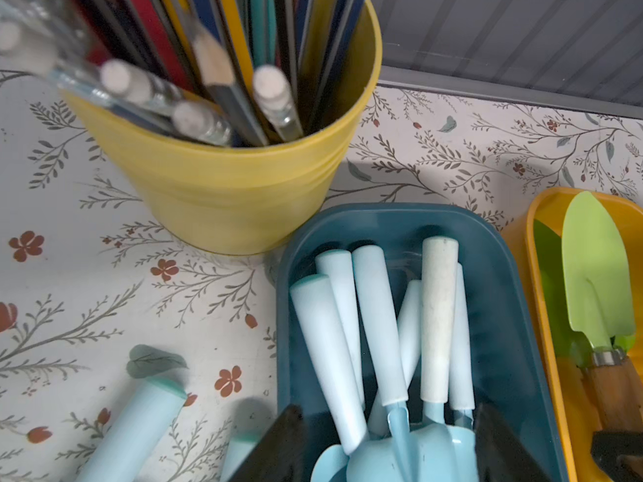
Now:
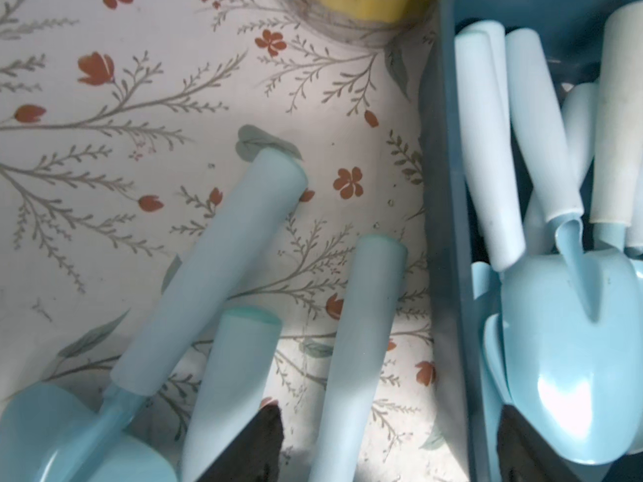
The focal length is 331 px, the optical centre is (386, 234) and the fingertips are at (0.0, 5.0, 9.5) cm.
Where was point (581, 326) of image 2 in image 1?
out of view
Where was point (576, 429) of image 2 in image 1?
out of view
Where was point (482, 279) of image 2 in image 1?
[336, 459]
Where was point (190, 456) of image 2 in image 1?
out of view
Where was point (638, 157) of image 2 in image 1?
[445, 349]
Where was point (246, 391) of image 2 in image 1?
out of view
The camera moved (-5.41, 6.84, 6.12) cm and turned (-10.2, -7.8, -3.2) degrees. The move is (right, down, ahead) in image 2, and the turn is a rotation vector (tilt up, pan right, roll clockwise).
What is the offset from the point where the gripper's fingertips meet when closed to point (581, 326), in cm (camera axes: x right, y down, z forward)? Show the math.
Same point in image 1: out of view, so can't triangulate
Depth by eye ~ 14.1 cm
Right of the camera ~ 8.3 cm
Down from the camera ~ 3.7 cm
From the fingertips = (right, down, depth) - fingertips = (8.3, 3.7, 14.1) - (0.0, 5.0, 9.5) = (8.3, -1.3, 4.6) cm
Between the fingers? no
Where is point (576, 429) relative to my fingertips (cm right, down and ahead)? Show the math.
Same point in image 1: out of view, so can't triangulate
Depth by eye ~ 14.0 cm
Right of the camera ~ 8.1 cm
Down from the camera ~ 7.7 cm
From the fingertips = (right, down, depth) - fingertips = (8.1, 7.7, 14.0) - (0.0, 5.0, 9.5) = (8.1, 2.7, 4.5) cm
Between the fingers? no
